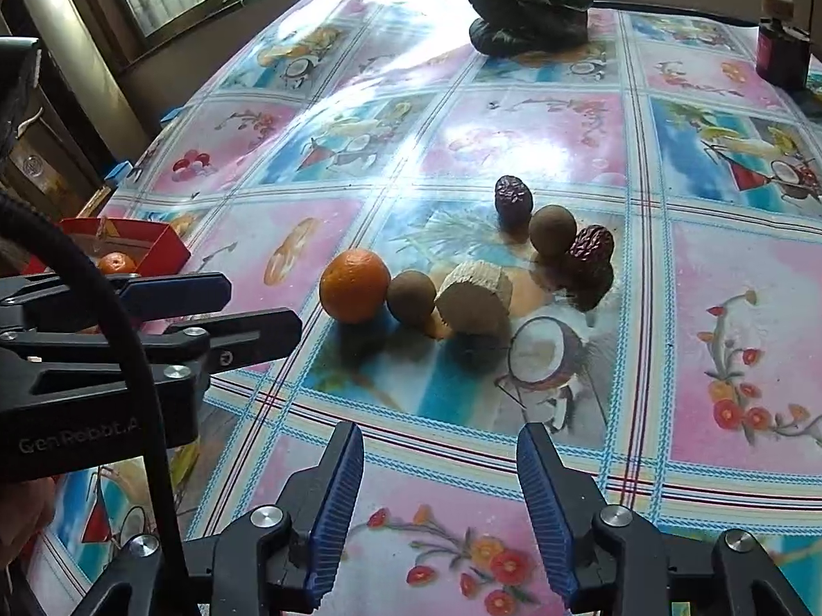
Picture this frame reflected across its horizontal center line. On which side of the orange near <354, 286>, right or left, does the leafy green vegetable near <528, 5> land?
right

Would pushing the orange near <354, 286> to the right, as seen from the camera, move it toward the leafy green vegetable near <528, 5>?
yes

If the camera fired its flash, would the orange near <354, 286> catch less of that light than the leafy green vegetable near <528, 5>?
no

